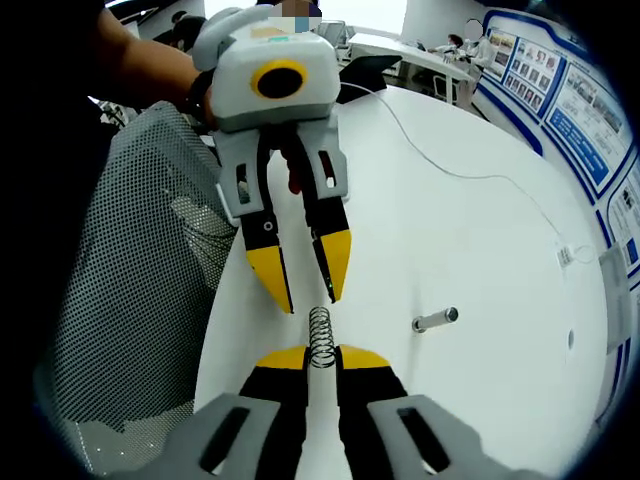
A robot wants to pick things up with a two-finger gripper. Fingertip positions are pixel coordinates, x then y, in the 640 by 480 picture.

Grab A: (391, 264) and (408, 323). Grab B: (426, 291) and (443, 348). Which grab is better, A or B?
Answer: B

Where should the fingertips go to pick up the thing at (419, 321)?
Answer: [[424, 296], [442, 344]]

